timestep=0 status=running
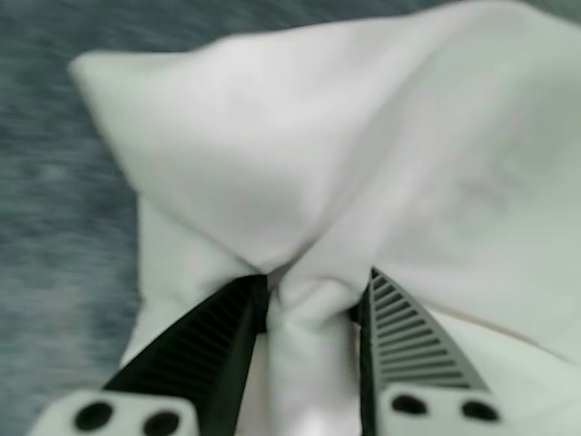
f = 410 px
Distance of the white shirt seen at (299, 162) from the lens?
12 cm
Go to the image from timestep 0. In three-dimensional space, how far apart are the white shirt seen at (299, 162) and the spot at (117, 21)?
6 cm
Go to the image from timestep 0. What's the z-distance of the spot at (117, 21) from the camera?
11 cm
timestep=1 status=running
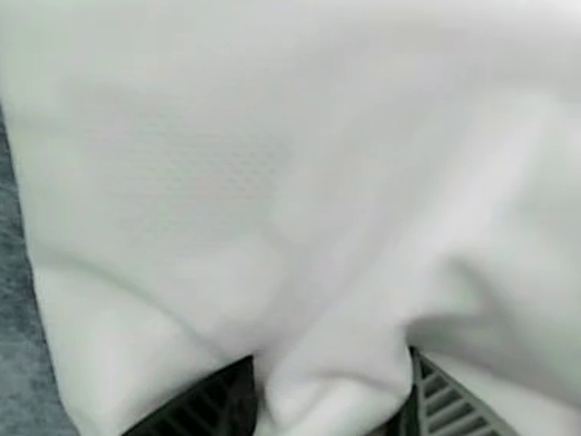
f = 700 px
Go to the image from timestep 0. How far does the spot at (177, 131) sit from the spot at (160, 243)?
4 cm
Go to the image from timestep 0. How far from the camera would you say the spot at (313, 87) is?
12 cm
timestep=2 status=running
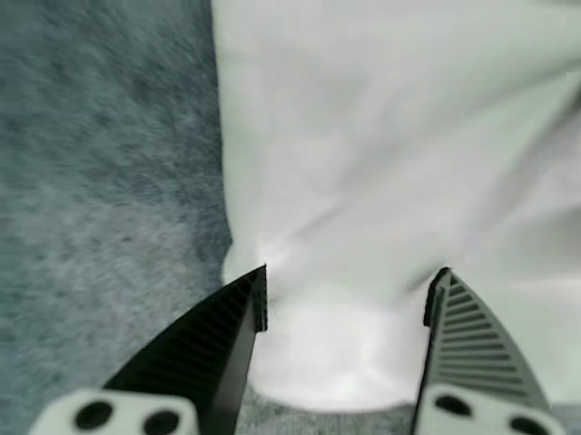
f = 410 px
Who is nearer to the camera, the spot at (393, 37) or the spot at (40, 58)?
the spot at (393, 37)
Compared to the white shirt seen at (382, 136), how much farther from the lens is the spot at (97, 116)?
2 cm
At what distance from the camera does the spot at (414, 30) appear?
11 cm
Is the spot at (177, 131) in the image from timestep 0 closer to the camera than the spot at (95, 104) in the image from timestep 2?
yes
